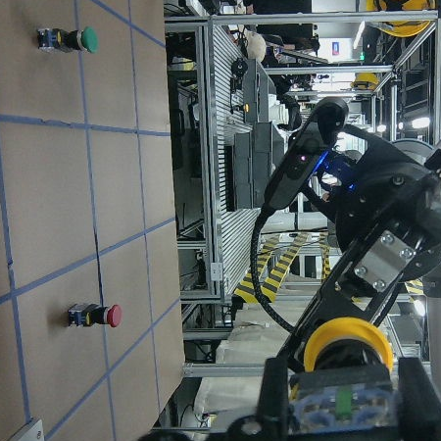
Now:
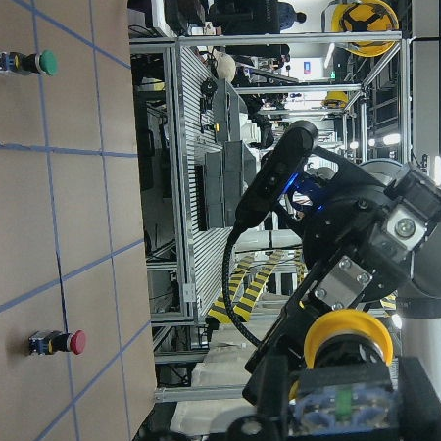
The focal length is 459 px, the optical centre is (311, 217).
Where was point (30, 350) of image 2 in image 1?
[69, 321]
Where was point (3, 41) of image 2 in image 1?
[45, 18]
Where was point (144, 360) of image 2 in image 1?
[174, 335]
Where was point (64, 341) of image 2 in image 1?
[101, 314]
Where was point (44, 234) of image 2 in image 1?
[83, 210]
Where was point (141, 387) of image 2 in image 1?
[170, 362]
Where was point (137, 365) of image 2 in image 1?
[167, 340]
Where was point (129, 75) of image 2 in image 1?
[164, 54]
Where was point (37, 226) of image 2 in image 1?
[76, 202]
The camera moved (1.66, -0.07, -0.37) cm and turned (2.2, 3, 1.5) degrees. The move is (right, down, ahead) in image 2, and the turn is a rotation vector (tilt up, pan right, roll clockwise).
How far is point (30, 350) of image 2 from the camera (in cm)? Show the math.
In image 1: (69, 321)
Lens distortion: small
Without the rotation = (69, 321) rotated by (-2.2, -3, -1.5) degrees = (38, 350)
Disparity in x = 38 − 30 = 8 px, too small to triangulate
Depth by eye ≈ 73.6 cm
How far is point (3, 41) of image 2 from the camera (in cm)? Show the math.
In image 1: (45, 18)
Lens distortion: small
Without the rotation = (45, 18) rotated by (-2.2, -3, -1.5) degrees = (11, 40)
Disparity in x = 11 − 3 = 8 px, too small to triangulate
Depth by eye ≈ 69.3 cm
